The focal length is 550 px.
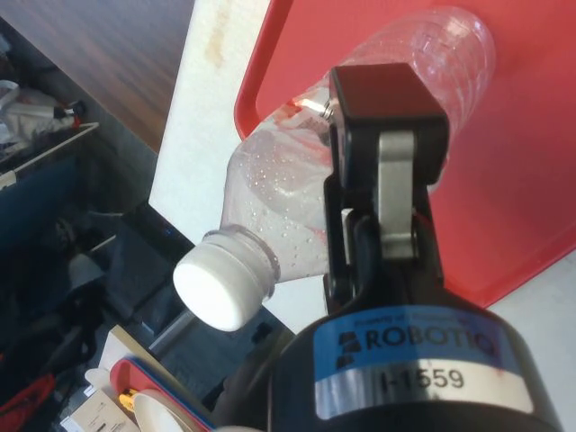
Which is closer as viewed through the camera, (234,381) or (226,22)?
(226,22)

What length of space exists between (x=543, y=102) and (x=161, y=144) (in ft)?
1.246

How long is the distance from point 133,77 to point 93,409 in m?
0.992

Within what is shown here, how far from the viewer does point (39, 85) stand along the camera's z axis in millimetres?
2226

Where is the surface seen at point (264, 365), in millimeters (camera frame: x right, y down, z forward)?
(-80, 441, 1724)

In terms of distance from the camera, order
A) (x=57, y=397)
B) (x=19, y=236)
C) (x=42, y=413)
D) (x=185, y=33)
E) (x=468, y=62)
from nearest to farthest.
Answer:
(x=468, y=62), (x=185, y=33), (x=19, y=236), (x=42, y=413), (x=57, y=397)

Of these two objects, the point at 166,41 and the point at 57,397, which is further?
the point at 57,397

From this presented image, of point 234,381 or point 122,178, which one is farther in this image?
point 122,178

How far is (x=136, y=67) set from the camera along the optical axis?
0.553 metres

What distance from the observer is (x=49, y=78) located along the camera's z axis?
7.053ft

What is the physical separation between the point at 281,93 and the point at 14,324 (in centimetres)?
214.4

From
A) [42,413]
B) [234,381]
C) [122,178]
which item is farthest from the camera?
[42,413]

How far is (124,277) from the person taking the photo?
1.654 meters

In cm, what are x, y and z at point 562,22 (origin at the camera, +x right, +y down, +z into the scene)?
(14.3, -10.7, 28.9)

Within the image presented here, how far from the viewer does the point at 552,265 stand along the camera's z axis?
379 mm

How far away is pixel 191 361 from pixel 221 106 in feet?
9.144

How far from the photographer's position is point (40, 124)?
2124 mm

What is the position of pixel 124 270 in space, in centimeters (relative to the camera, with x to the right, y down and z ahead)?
(-48.8, 13.2, 162.5)

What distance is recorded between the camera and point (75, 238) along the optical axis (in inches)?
104.25

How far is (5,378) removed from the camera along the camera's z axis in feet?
7.960

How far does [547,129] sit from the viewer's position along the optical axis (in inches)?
12.83

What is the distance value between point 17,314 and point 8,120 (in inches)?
29.46

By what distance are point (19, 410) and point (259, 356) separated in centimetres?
130.8
